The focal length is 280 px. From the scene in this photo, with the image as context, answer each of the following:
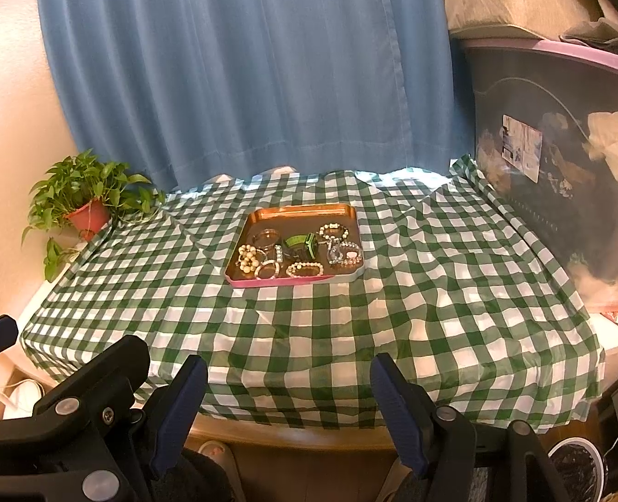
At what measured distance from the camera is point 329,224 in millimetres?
625

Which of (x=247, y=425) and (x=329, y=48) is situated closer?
(x=329, y=48)

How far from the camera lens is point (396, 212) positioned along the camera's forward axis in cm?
62.7

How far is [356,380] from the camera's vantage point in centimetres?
32.0

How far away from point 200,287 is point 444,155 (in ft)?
2.284

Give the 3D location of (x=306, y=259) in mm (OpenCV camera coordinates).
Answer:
(-5, 16, 521)

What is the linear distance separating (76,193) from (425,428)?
95.4 centimetres

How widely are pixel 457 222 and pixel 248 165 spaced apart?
602mm

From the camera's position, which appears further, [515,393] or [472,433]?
[515,393]

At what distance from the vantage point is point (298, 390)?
0.330 m

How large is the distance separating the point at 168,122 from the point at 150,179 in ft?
0.713

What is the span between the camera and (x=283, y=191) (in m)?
0.772

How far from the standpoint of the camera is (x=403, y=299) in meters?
0.417

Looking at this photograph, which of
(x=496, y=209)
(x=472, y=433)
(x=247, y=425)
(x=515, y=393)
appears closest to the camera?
(x=472, y=433)

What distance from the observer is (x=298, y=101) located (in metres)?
0.669

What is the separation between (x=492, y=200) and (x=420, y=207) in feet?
0.652

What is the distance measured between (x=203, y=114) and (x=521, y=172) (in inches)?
33.82

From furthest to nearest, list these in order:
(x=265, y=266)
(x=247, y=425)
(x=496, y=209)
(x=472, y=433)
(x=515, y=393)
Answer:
(x=247, y=425), (x=496, y=209), (x=265, y=266), (x=515, y=393), (x=472, y=433)

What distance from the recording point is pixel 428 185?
0.739m

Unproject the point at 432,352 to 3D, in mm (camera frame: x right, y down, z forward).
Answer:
(170, 132, 338)

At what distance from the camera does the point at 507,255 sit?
465 millimetres

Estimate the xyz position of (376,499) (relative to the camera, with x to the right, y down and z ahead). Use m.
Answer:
(0.193, 0.633, 0.506)

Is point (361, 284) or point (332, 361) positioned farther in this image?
point (361, 284)
